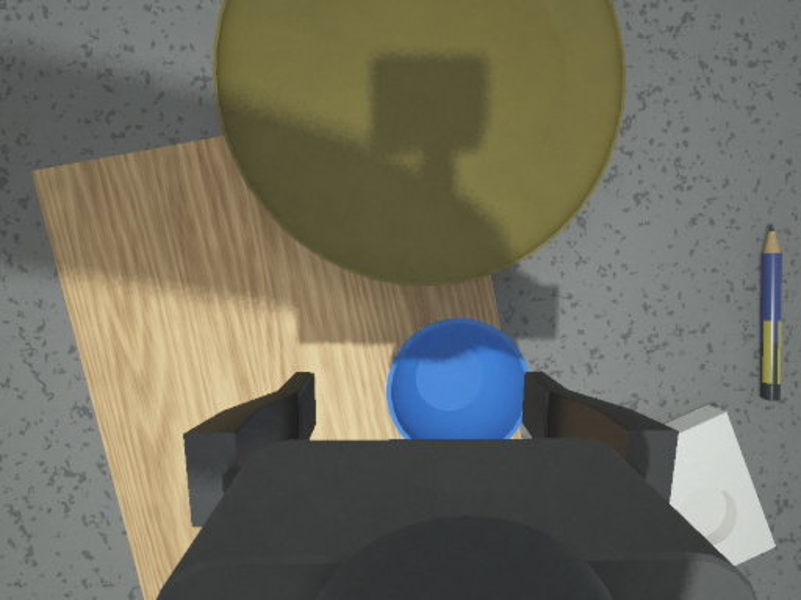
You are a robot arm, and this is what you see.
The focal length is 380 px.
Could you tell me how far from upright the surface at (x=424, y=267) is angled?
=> 68 deg
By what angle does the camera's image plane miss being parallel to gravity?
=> 85 deg
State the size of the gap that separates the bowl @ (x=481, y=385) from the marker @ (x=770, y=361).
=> 19.4 centimetres
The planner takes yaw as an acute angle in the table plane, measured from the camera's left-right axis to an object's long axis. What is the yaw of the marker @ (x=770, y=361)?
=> 87 deg
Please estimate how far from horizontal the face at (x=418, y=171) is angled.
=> 0 deg
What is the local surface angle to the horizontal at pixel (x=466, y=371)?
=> 0 deg
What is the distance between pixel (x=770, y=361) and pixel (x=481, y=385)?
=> 21.7 centimetres
